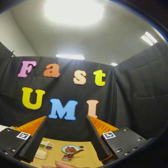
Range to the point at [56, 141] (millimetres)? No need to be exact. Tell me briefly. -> Roughly 641 millimeters.
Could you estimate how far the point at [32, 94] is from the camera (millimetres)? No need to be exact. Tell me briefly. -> Around 800 millimeters.
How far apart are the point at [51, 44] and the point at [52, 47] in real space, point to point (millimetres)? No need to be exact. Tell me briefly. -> 145 millimeters or so.
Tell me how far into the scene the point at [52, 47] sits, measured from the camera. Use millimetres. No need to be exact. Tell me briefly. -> 2401 millimeters, roughly.
